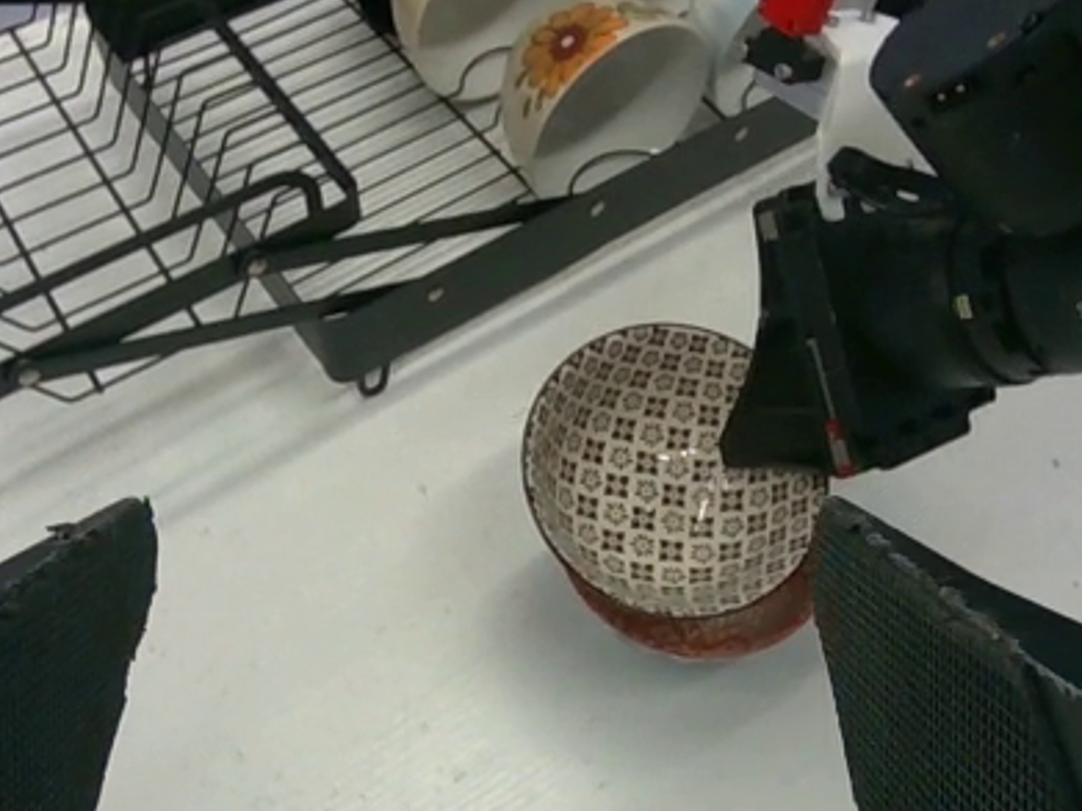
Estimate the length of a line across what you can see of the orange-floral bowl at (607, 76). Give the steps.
Actual size ≈ 10.9 cm
Edge pixels: (506, 132), (699, 35)
Size in the image = √((699 − 506)² + (132 − 35)²) = 216 px
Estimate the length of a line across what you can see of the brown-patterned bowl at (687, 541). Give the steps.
Actual size ≈ 13.0 cm
Edge pixels: (588, 344), (752, 629)
Size in the image = √((752 − 588)² + (629 − 344)²) = 329 px
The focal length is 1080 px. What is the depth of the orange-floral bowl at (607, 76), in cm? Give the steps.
Depth = focal length × actual size / size in the image = 1080 × 10.9 / 216 = 54.5 cm
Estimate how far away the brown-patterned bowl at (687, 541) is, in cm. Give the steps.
Depth = focal length × actual size / size in the image = 1080 × 13.0 / 329 = 42.7 cm
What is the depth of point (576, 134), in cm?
55.7
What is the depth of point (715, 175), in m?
0.58
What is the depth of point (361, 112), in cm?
64.0
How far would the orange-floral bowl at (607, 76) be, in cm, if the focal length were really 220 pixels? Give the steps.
Depth = focal length × actual size / size in the image = 220 × 10.9 / 216 = 11.1 cm
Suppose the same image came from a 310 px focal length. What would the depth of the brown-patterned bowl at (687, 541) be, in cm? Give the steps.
Depth = focal length × actual size / size in the image = 310 × 13.0 / 329 = 12.2 cm
